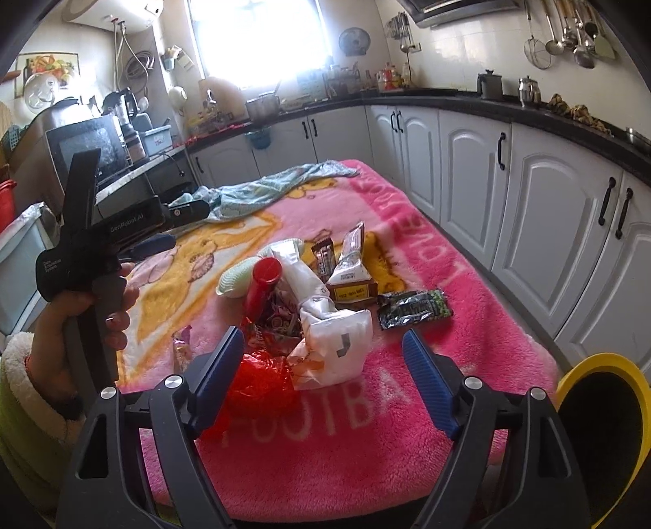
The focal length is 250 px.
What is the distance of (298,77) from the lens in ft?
5.487

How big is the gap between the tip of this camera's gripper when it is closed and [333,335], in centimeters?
4.4

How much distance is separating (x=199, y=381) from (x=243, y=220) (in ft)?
1.634

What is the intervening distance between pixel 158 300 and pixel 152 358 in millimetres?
133

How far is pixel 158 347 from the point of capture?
282 millimetres

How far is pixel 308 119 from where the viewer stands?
4.819ft

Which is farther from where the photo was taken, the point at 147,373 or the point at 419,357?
the point at 147,373

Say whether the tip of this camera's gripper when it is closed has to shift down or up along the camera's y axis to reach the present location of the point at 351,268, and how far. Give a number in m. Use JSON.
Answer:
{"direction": "up", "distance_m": 0.036}

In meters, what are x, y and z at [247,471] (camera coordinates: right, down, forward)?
(-0.065, 0.174, 0.152)

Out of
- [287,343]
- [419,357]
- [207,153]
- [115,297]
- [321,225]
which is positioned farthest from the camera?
[207,153]

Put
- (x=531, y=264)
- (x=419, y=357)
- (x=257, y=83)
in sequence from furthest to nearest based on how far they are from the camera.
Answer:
(x=257, y=83) > (x=531, y=264) > (x=419, y=357)

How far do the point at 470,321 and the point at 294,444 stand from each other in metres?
0.202

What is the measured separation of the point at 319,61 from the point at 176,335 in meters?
2.305

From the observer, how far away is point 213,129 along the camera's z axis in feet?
5.383

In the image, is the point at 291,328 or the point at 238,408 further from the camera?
the point at 291,328

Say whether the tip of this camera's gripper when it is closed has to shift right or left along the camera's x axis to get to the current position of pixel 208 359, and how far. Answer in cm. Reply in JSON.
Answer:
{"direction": "left", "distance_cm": 4.9}

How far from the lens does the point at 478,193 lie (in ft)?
2.612

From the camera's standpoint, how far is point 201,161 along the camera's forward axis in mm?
1459

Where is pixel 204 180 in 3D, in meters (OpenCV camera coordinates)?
(-0.838, -0.609, 1.535)

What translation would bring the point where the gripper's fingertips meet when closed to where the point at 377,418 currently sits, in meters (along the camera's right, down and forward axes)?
(0.044, 0.089, 0.048)

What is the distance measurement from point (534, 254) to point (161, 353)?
96.6cm

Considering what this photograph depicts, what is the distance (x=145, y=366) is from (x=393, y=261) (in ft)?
1.221

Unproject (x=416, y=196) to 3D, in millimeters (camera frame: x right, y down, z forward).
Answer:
(536, -410, 1333)

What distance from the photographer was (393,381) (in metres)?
0.201

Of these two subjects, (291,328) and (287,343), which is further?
(291,328)

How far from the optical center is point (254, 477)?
0.148 metres

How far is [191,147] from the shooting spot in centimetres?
138.3
